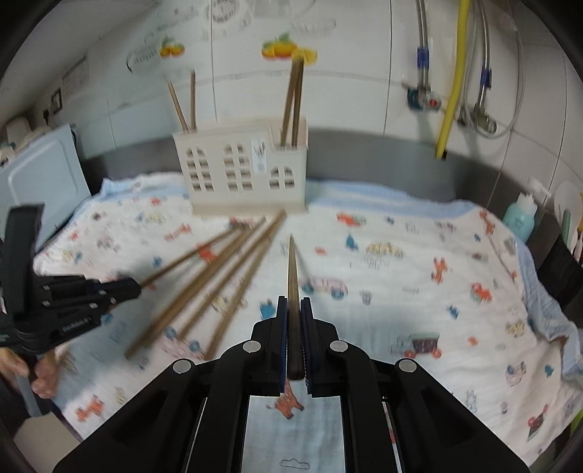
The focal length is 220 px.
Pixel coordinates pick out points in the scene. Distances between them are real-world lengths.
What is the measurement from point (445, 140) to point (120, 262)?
0.608 meters

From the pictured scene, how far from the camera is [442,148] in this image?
33.3 cm

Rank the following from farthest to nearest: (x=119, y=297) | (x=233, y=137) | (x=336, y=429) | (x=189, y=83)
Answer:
(x=189, y=83)
(x=233, y=137)
(x=119, y=297)
(x=336, y=429)

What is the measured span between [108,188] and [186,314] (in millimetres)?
517

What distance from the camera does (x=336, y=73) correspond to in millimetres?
302

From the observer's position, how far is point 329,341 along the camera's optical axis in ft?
0.280

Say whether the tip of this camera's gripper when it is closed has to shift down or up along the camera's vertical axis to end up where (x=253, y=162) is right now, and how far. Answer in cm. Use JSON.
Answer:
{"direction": "up", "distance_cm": 15.2}

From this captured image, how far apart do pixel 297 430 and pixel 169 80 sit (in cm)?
59.2

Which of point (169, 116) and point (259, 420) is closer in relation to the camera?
point (259, 420)

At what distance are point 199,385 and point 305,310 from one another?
61mm

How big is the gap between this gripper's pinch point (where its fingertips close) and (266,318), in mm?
93

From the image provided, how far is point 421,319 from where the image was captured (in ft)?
0.667

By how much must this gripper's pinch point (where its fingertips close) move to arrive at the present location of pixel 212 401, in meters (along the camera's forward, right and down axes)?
(-0.078, -0.024, 0.008)

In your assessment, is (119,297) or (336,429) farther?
(119,297)

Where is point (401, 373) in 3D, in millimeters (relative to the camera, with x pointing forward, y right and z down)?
(60, 37, 42)

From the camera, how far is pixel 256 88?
13.27 inches

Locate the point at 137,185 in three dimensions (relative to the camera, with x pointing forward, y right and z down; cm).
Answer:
(43.7, -37.2, -15.0)

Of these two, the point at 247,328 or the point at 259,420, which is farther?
the point at 247,328

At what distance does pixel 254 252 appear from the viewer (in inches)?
11.12

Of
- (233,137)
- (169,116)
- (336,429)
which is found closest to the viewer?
(336,429)

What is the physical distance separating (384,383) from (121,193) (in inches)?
25.07

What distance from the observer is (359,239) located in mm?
303

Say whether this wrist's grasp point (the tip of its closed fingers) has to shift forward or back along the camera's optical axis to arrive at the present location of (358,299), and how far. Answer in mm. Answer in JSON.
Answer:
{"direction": "forward", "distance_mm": 99}

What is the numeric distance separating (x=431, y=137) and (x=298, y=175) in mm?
294

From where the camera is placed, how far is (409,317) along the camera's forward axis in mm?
206

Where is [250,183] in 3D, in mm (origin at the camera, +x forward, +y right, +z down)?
(311, -59, -93)

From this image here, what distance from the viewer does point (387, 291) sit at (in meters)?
0.235
